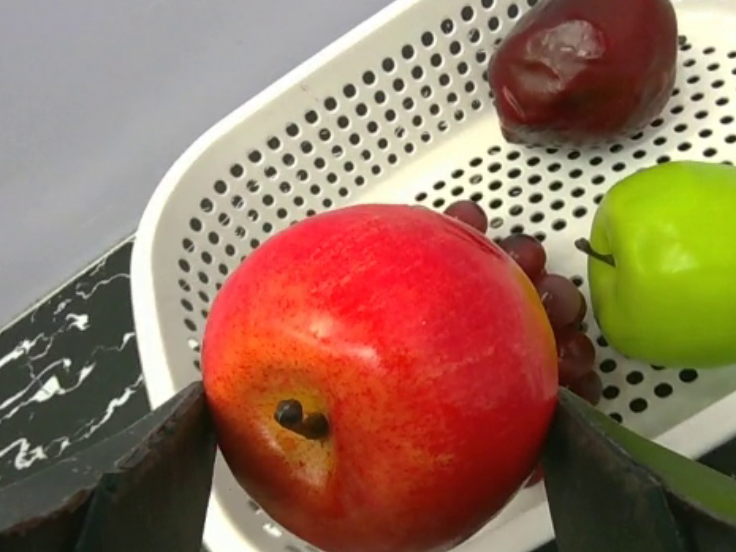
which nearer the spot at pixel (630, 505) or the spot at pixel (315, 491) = the spot at pixel (630, 505)
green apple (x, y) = (700, 263)
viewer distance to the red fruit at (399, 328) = 10.8 centimeters
